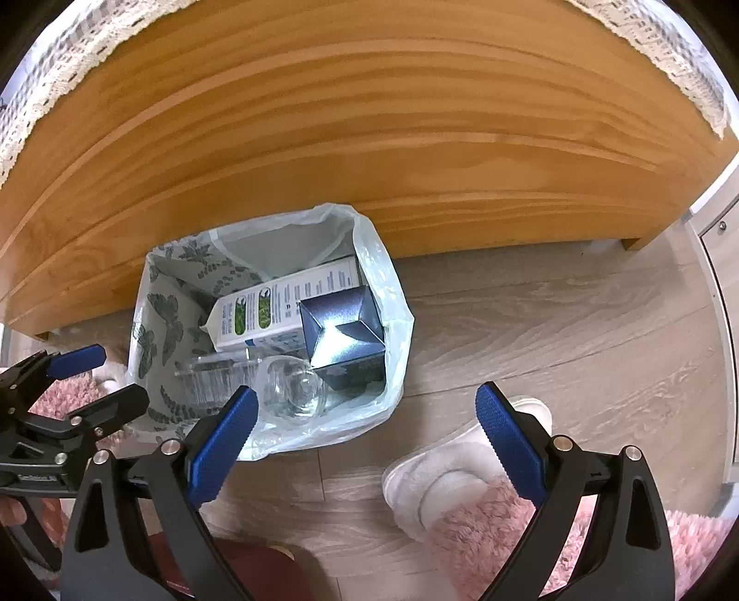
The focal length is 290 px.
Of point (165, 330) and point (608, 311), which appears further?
point (608, 311)

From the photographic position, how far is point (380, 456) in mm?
351

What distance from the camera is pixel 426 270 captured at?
438 millimetres

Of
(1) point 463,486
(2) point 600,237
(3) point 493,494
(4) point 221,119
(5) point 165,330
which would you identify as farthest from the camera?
(2) point 600,237

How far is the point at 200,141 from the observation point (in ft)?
0.501

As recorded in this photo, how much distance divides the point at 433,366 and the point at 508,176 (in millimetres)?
266

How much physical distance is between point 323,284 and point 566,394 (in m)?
0.405

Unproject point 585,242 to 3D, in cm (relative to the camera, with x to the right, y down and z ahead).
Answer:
(44.8, -13.4, 45.1)

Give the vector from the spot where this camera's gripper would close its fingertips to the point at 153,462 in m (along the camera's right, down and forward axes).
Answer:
(-0.063, 0.008, -0.075)

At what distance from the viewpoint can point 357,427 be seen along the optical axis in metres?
0.185

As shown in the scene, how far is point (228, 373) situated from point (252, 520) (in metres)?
0.247

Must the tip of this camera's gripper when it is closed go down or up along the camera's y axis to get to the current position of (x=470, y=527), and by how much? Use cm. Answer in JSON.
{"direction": "down", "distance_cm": 14.3}

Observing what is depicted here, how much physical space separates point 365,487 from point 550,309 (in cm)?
40.2

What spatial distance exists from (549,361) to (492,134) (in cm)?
35.1

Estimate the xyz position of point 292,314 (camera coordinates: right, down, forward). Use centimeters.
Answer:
(-8.4, 0.8, 30.8)

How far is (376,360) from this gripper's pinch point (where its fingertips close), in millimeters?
99

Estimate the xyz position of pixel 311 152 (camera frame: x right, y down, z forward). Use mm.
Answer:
(-44, -118, 191)

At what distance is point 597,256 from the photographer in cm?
44.0

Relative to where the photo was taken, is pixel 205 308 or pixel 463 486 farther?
pixel 205 308

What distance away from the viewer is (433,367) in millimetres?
388

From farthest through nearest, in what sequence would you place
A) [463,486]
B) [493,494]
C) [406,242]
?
[406,242]
[463,486]
[493,494]

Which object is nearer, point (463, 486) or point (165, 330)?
point (463, 486)

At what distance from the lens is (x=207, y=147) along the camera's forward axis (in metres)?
0.160

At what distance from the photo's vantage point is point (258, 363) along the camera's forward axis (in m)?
0.324

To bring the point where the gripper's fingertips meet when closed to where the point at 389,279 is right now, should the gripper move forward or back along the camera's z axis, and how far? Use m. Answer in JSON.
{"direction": "forward", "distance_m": 0.083}

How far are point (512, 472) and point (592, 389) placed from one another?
1.453 ft

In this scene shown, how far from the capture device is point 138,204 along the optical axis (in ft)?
0.609
